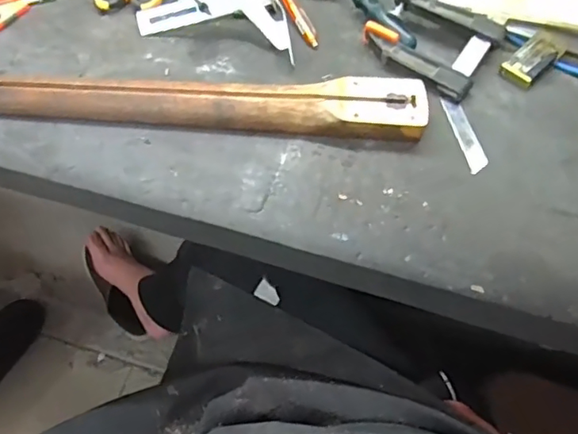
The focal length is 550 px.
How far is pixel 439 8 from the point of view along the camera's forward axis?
0.60m

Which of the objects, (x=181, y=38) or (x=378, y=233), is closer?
(x=378, y=233)

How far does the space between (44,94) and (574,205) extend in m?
0.50

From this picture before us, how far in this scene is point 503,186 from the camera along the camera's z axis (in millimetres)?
518

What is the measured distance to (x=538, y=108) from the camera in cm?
57.2

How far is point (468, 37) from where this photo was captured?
1.969 ft

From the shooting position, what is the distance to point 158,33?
0.60 metres

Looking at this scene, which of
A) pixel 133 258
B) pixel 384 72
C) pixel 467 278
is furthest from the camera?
pixel 133 258

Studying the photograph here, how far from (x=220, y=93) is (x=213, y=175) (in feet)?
0.27

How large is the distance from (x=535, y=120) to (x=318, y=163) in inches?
8.85

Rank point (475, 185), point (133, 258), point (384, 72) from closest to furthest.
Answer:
point (475, 185) → point (384, 72) → point (133, 258)

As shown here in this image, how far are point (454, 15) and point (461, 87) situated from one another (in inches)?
3.45

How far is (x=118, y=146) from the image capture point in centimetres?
51.8

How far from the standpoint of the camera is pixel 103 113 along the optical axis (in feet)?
1.72

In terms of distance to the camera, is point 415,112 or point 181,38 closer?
point 415,112

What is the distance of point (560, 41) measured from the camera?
600 mm

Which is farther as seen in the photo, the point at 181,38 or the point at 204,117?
the point at 181,38

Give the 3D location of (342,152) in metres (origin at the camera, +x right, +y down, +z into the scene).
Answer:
(0.048, -0.059, 0.520)

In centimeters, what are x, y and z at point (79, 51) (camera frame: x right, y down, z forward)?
(-22.5, -17.7, 58.4)

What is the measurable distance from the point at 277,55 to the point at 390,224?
8.77 inches

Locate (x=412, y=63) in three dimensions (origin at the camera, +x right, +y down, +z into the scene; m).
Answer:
(0.123, -0.155, 0.575)

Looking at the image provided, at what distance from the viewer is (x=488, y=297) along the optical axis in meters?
0.46

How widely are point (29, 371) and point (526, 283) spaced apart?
102.1 cm
